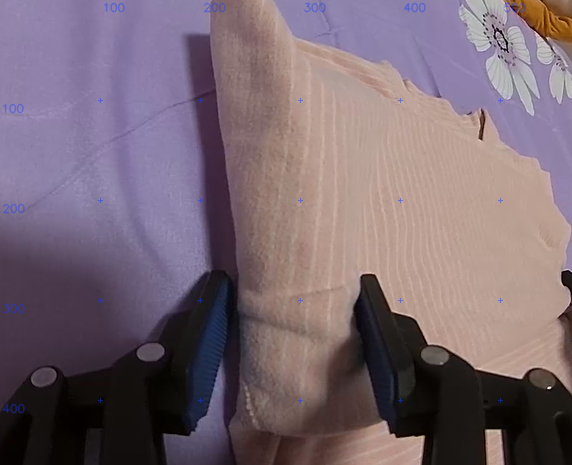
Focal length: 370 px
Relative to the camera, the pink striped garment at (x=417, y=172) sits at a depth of 0.182 m.
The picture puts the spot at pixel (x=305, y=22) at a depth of 0.197 m.
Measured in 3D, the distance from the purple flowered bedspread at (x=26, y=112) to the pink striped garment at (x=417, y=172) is 0.177 m.
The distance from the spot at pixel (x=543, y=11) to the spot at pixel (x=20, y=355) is 0.849 m.
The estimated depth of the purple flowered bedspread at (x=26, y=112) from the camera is 0.093 m.
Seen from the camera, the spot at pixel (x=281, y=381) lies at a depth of 0.094 m.
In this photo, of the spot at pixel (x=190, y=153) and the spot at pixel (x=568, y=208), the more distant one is the spot at pixel (x=568, y=208).
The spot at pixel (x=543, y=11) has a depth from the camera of 0.497 m.
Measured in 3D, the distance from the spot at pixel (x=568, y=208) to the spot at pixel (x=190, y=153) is 0.471 m.
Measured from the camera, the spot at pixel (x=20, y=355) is 0.073 m away.
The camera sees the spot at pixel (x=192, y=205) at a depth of 0.116 m.
